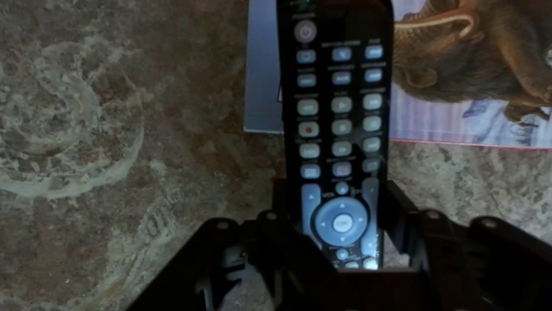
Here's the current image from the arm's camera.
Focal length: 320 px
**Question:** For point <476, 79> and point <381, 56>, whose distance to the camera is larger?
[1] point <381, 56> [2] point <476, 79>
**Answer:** 2

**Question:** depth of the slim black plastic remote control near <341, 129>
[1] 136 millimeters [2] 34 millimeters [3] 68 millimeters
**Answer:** 1

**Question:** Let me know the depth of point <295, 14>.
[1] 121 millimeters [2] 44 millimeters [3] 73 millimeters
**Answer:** 1

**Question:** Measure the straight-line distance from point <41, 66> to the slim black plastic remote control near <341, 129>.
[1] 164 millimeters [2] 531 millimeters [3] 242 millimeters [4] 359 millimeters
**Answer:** 1

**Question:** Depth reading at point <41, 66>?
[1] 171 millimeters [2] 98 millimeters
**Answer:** 1

